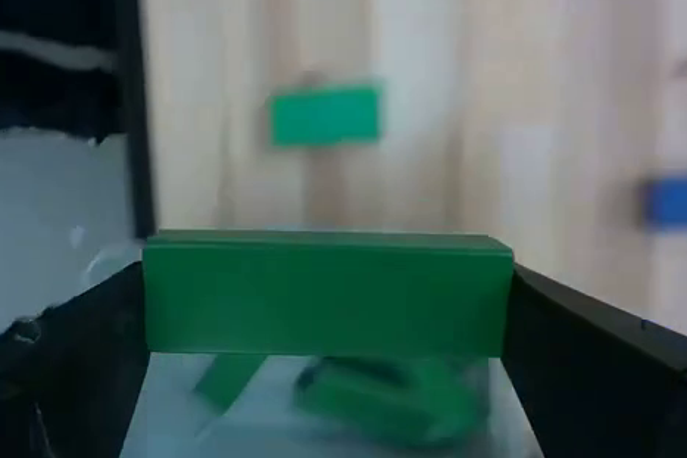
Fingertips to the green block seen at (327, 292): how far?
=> Roughly 1.7 cm
